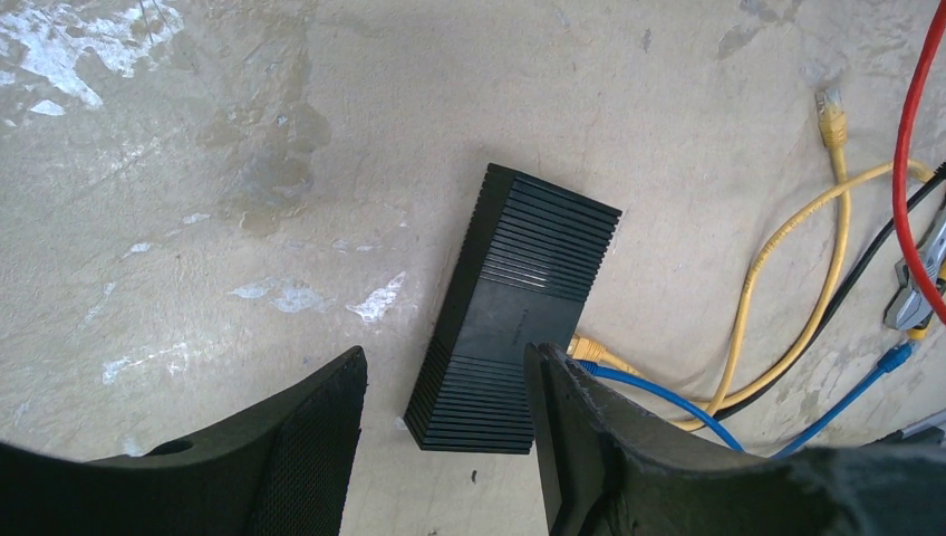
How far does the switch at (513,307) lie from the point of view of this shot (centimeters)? 22.9 cm
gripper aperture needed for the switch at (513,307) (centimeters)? 7.0 cm
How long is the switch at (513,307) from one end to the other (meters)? 0.137 m
